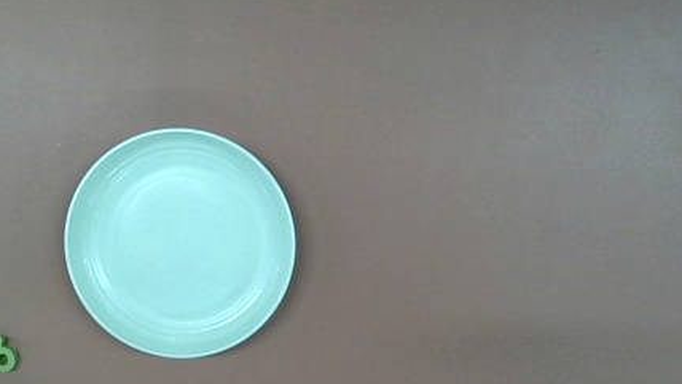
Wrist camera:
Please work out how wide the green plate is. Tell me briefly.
Looks like 0.201 m.
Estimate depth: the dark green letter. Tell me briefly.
0.572 m.
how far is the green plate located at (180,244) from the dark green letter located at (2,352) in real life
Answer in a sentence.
They're about 0.198 m apart.
